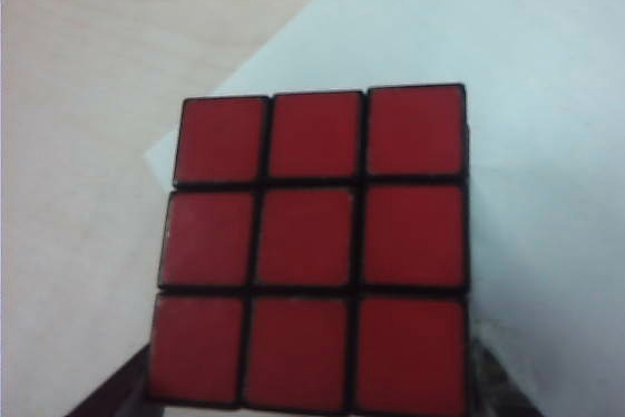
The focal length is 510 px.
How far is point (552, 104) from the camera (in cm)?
14.6
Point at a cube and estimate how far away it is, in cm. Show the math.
Location: (412, 347)
Edge pixels: (357, 355), (467, 358)
Span in pixels = √((467 − 357)² + (358 − 355)²) = 110 px
True span ≈ 1.8 cm
Depth = focal length × true span / span in pixels = 510 × 1.8 / 110 = 8.3 cm
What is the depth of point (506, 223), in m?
0.14
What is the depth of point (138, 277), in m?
0.17
